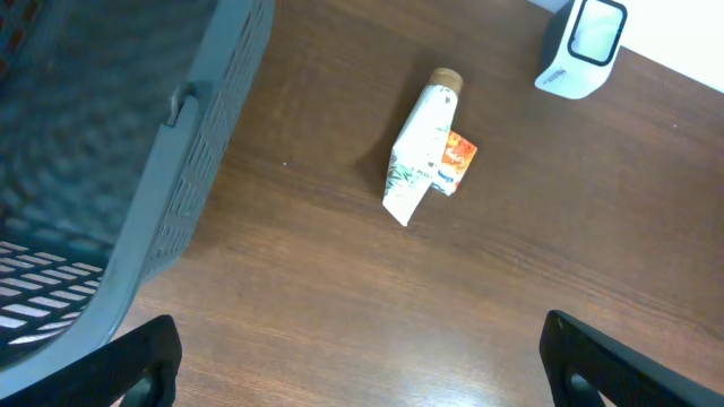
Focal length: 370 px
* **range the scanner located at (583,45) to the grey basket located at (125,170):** 25 inches
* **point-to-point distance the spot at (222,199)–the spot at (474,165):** 14 inches
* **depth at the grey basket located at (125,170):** 17 inches
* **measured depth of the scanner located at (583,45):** 20 inches
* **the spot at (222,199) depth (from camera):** 18 inches
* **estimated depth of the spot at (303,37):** 20 inches
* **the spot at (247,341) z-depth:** 17 inches
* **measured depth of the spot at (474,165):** 21 inches
